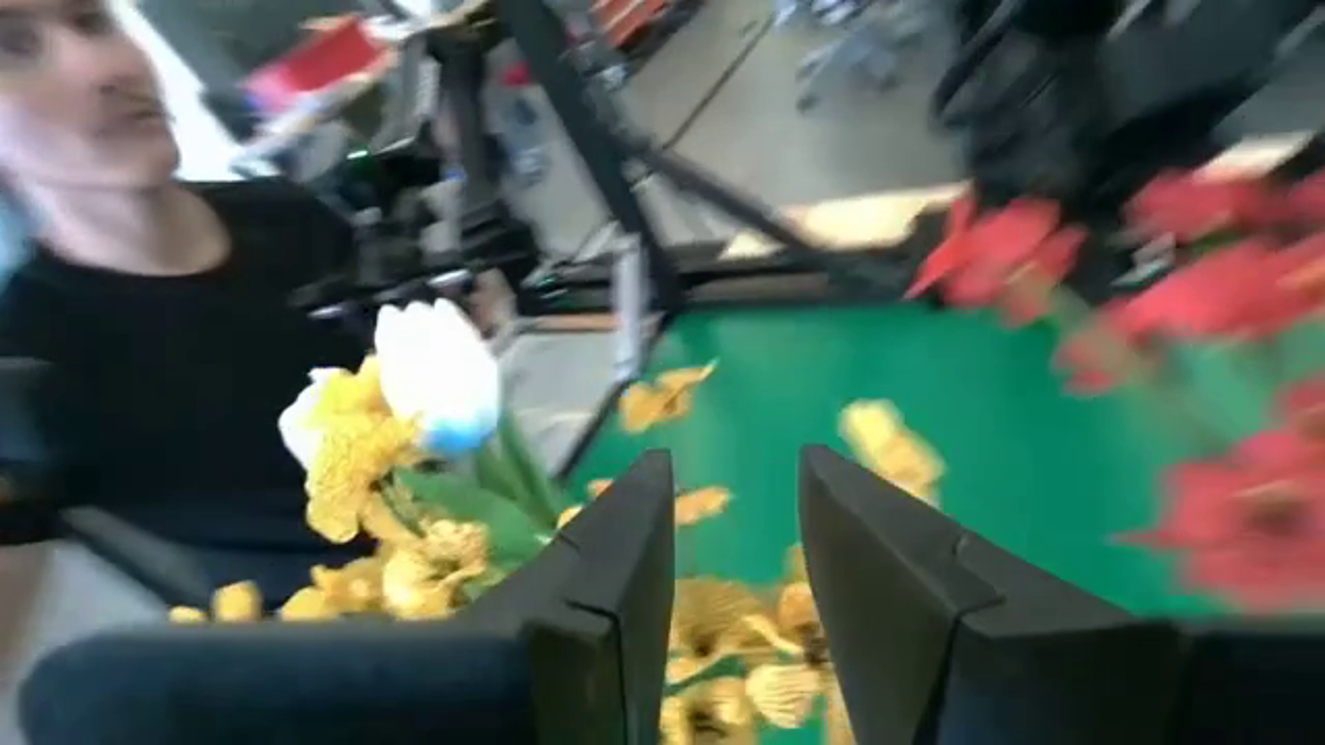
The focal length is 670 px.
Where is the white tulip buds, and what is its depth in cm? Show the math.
Position in the image: (442, 373)
Opposite edges: (384, 388), (500, 367)
Span in the image = √((500 − 384)² + (388 − 367)²) = 118 px
Physical span ≈ 3.5 cm
Distance from the camera = focal length × physical span ÷ span in the image = 670 × 3.5 ÷ 118 = 19.9 cm
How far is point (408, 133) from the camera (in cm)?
77.6
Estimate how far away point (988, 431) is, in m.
0.472
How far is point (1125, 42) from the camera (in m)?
0.254
